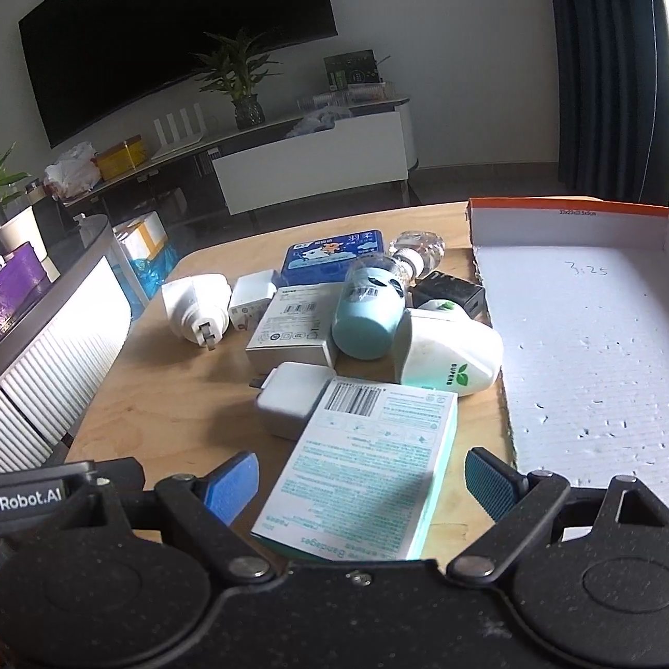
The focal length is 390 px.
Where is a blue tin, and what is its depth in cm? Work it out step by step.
Position in the image: (332, 255)
Endpoints: (280, 269), (384, 251)
Apparent span = sqrt((384 - 280)**2 + (269 - 251)**2) = 106 px
Actual span ~ 8.8 cm
Distance from the camera = focal length * actual span / apparent span = 390 * 8.8 / 106 = 32.4 cm
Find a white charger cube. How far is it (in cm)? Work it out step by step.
Position in the image: (289, 397)
Endpoints: (268, 431), (309, 364)
Apparent span = sqrt((309 - 268)**2 + (431 - 364)**2) = 79 px
Actual span ~ 4.6 cm
Distance from the camera = focal length * actual span / apparent span = 390 * 4.6 / 79 = 22.7 cm
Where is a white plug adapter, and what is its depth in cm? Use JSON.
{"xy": [193, 307], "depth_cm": 28.1}
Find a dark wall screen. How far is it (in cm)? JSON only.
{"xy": [166, 61], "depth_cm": 102.1}
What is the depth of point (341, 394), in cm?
20.3
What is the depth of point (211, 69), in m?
0.988
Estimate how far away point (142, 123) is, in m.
1.215
